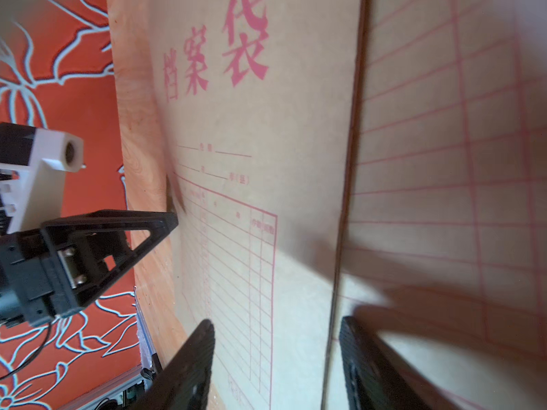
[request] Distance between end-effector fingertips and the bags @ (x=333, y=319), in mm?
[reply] Roughly 23 mm.
